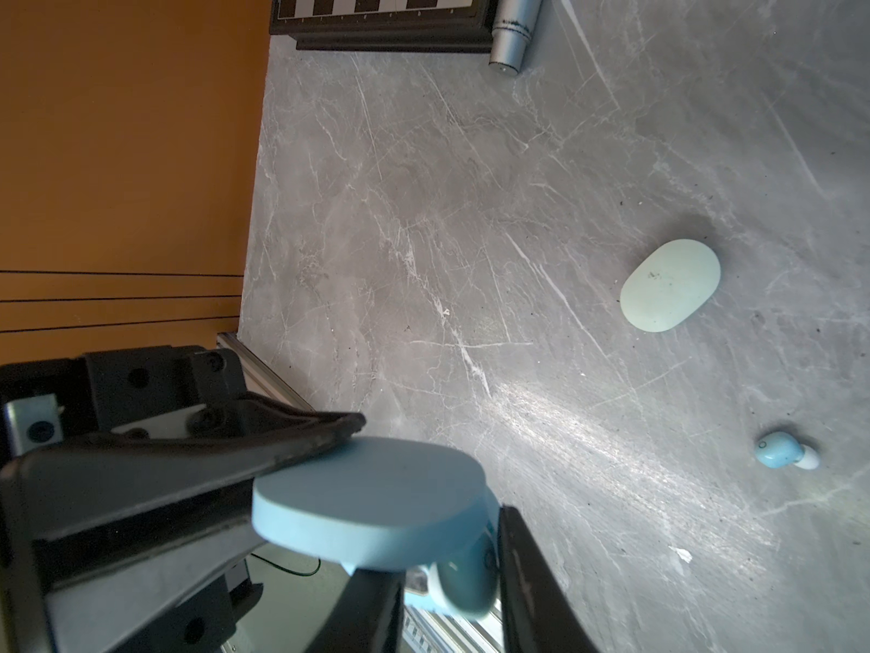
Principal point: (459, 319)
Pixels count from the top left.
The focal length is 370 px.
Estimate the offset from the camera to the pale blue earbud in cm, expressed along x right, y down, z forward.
(0.4, 6.9, 10.1)
